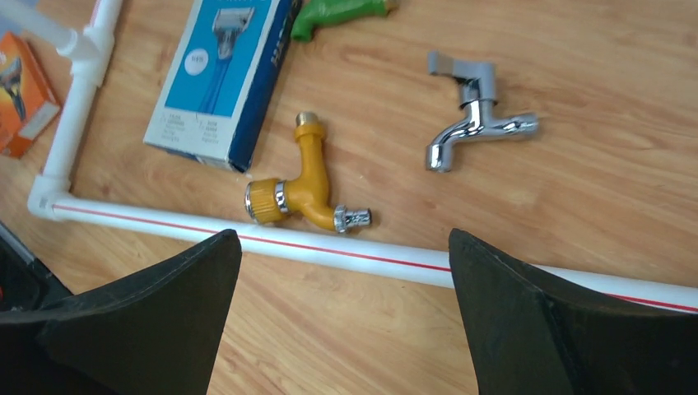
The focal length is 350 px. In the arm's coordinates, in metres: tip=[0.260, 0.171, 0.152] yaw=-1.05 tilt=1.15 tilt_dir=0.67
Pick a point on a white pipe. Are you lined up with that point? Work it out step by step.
White pipe: pixel (396, 265)
Where the gripper would land if lowered straight down: (390, 257)
Offset right in the picture ≈ 0.004 m
Offset up in the picture ≈ -0.006 m
Picture right, in the arm's axes = (cos(yaw), sin(yaw)) = (cos(-1.05), sin(-1.05)) = (0.498, -0.867)
Picture up, in the arm's axes = (-sin(yaw), cos(yaw)) = (0.867, 0.498)
Move = offset right × picture right + offset up × picture up = 0.004 × (0.498, -0.867) + (-0.006) × (0.867, 0.498) = (-0.003, -0.006) m
Goal = tip + move = (0.260, 0.171) + (-0.003, -0.006) = (0.257, 0.165) m
Length of the move = √((-0.003)² + (-0.006)²) = 0.007 m
Lined up (within 0.02 m)? 0.007 < 0.02, so yes
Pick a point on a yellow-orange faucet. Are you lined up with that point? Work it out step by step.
Yellow-orange faucet: pixel (300, 185)
Where the gripper would land if lowered straight down: (390, 257)
Offset right in the picture ≈ -0.074 m
Offset up in the picture ≈ 0.061 m
Picture right, in the arm's axes = (cos(yaw), sin(yaw)) = (cos(-1.05), sin(-1.05)) = (0.498, -0.867)
Picture up, in the arm's axes = (-sin(yaw), cos(yaw)) = (0.867, 0.498)
Move = offset right × picture right + offset up × picture up = -0.074 × (0.498, -0.867) + 0.061 × (0.867, 0.498) = (0.016, 0.095) m
Goal = tip + move = (0.260, 0.171) + (0.016, 0.095) = (0.276, 0.266) m
Length of the move = √(0.016² + 0.095²) = 0.096 m
Lined up (within 0.02 m)? 0.096 ≥ 0.02, so no
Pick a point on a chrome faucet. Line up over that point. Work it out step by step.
Chrome faucet: pixel (472, 111)
Where the gripper would land if lowered straight down: (390, 257)
Offset right in the picture ≈ 0.065 m
Offset up in the picture ≈ 0.106 m
Picture right, in the arm's axes = (cos(yaw), sin(yaw)) = (cos(-1.05), sin(-1.05)) = (0.498, -0.867)
Picture up, in the arm's axes = (-sin(yaw), cos(yaw)) = (0.867, 0.498)
Move = offset right × picture right + offset up × picture up = 0.065 × (0.498, -0.867) + 0.106 × (0.867, 0.498) = (0.124, -0.004) m
Goal = tip + move = (0.260, 0.171) + (0.124, -0.004) = (0.384, 0.167) m
Length of the move = √(0.124² + (-0.004)²) = 0.124 m
Lined up before moving (within 0.02 m)? 0.124 ≥ 0.02, so no
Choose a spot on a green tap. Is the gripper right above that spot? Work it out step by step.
Green tap: pixel (337, 16)
Where the gripper would land if lowered straight down: (390, 257)
Offset right in the picture ≈ -0.045 m
Offset up in the picture ≈ 0.225 m
Picture right, in the arm's axes = (cos(yaw), sin(yaw)) = (cos(-1.05), sin(-1.05)) = (0.498, -0.867)
Picture up, in the arm's axes = (-sin(yaw), cos(yaw)) = (0.867, 0.498)
Move = offset right × picture right + offset up × picture up = -0.045 × (0.498, -0.867) + 0.225 × (0.867, 0.498) = (0.173, 0.151) m
Goal = tip + move = (0.260, 0.171) + (0.173, 0.151) = (0.433, 0.322) m
Length of the move = √(0.173² + 0.151²) = 0.230 m
Lined up (within 0.02 m)? 0.230 ≥ 0.02, so no
